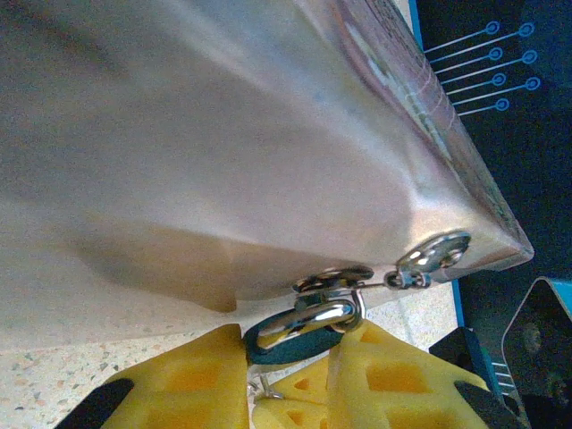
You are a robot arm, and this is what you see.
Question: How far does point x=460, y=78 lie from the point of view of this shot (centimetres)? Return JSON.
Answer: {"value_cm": 54.2}

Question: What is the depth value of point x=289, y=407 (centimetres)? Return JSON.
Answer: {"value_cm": 12.7}

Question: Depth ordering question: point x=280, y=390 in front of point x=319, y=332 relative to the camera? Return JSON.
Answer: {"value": false}

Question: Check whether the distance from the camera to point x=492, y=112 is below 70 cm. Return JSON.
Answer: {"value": true}

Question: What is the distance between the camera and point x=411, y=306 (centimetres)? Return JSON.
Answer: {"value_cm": 40.9}

